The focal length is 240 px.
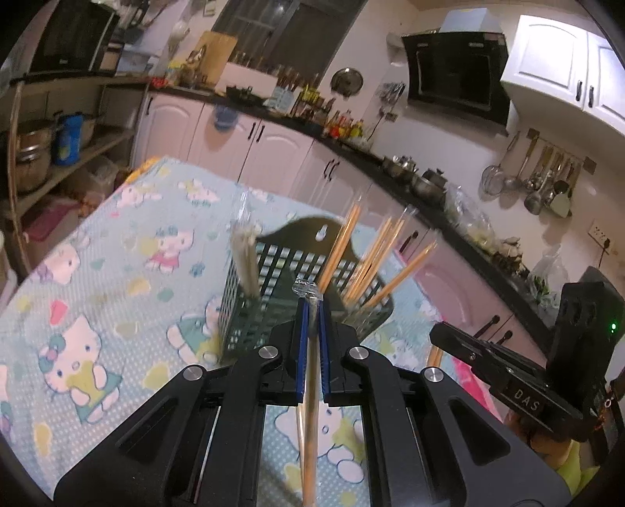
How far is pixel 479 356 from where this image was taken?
4.86 inches

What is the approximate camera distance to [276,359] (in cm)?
7.5

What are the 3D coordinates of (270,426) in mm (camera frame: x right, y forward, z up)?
(-41, 190, -178)

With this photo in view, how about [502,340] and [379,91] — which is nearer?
[502,340]

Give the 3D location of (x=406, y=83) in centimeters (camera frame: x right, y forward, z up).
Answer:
(81.5, 161.3, 143.3)

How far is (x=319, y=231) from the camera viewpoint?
0.257m

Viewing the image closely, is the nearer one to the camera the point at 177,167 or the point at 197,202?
the point at 197,202

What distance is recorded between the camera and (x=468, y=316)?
53.8 cm

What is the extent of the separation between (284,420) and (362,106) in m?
2.427

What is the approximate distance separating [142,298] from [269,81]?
2.099 m

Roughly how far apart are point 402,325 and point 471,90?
1.364m

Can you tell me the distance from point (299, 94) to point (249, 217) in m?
1.852

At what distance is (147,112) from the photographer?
1.099 metres

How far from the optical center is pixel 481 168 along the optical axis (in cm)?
102.4

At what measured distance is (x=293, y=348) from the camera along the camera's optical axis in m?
0.081

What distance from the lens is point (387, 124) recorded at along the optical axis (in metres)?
1.770

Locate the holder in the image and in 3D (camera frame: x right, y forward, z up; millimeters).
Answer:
(281, 273), at (-34, 269, -28)

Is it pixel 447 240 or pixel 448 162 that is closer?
pixel 447 240
